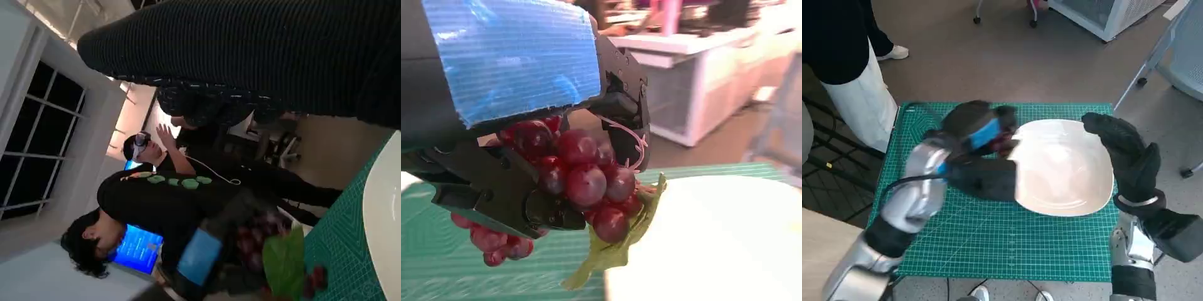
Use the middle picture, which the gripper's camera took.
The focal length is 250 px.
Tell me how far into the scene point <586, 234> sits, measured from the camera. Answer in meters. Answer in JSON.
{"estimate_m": 0.303}
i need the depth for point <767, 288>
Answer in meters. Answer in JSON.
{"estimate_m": 0.236}
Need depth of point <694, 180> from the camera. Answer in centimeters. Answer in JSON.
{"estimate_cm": 30.6}
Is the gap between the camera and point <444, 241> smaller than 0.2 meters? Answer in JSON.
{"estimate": false}
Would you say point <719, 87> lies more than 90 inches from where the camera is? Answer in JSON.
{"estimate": false}
